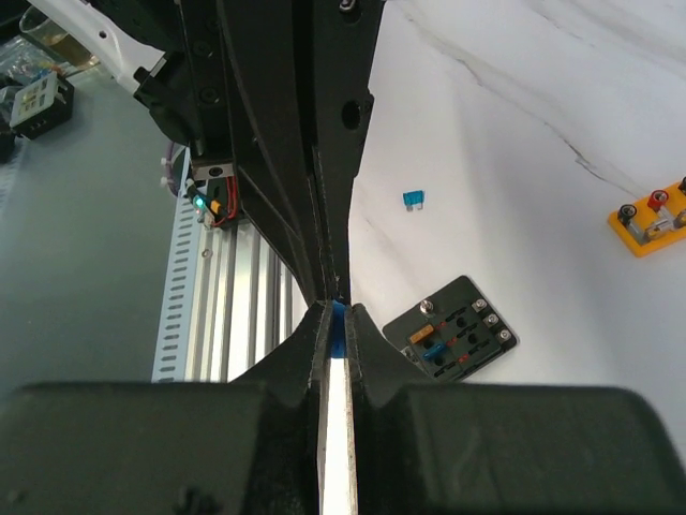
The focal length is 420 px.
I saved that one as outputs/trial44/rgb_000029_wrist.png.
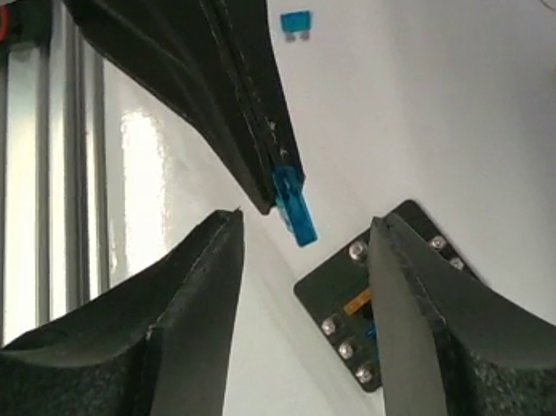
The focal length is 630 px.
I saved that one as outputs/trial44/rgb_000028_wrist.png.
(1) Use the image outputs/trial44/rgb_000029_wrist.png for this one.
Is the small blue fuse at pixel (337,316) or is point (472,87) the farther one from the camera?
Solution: point (472,87)
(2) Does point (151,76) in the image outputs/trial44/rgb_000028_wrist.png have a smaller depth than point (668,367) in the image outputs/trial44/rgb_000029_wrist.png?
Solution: Yes.
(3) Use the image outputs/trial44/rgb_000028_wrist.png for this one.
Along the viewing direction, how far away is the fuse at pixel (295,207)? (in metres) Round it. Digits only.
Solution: 0.15
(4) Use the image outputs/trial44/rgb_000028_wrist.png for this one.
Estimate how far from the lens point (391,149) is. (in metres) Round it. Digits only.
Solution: 0.36
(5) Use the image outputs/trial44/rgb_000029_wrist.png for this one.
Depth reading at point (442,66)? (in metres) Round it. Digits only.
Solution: 0.47
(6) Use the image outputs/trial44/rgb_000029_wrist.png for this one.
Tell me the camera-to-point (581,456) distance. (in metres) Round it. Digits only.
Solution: 0.03
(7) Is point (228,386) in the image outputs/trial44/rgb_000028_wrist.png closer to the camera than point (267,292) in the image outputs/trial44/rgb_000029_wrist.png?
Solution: Yes.
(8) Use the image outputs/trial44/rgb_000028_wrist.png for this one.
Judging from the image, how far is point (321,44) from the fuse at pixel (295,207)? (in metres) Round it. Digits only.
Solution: 0.26
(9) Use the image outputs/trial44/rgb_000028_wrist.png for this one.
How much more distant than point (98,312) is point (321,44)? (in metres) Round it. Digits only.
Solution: 0.30
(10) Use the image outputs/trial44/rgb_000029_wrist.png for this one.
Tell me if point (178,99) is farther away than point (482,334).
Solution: Yes.
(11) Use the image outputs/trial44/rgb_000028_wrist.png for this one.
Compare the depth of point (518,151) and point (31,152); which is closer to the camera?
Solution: point (518,151)
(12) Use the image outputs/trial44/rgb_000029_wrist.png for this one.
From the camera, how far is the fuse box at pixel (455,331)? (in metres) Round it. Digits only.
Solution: 0.32
